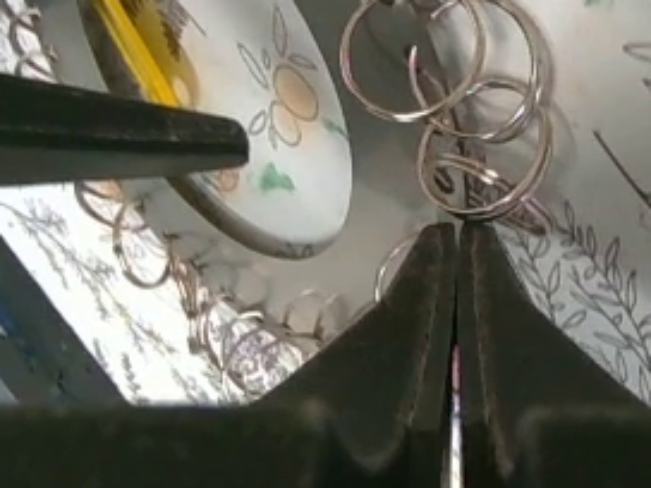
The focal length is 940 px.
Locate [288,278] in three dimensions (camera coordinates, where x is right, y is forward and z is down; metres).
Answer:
(-0.008, 0.221, 0.007)

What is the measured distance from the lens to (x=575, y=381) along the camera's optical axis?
84 millimetres

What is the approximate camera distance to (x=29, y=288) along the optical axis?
0.39 metres

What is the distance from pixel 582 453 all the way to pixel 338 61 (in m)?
0.14

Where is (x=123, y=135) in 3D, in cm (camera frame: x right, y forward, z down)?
(-2.7, 13.4, -1.5)

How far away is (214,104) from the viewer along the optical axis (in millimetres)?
214

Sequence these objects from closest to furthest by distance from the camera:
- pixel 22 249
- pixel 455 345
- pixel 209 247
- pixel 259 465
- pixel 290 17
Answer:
1. pixel 259 465
2. pixel 455 345
3. pixel 290 17
4. pixel 209 247
5. pixel 22 249

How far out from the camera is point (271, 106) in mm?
197

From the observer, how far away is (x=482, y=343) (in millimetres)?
95

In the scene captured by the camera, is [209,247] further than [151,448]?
Yes

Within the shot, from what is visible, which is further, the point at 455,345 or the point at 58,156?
the point at 58,156

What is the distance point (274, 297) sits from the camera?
230mm

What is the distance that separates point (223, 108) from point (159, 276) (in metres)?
0.08

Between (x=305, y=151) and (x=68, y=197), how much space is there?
0.433 ft

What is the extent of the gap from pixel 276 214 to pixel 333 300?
0.02 m

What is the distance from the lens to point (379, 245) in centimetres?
18.8

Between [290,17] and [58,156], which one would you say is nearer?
[58,156]

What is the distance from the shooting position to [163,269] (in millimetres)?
275

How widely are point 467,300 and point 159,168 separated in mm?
58

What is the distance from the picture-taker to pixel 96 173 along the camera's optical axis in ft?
0.48

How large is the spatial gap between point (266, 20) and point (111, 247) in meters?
0.14

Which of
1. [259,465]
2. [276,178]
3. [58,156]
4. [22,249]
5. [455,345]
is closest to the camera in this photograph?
[259,465]

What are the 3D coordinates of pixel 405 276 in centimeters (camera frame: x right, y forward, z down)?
(1.0, 11.7, 0.4)
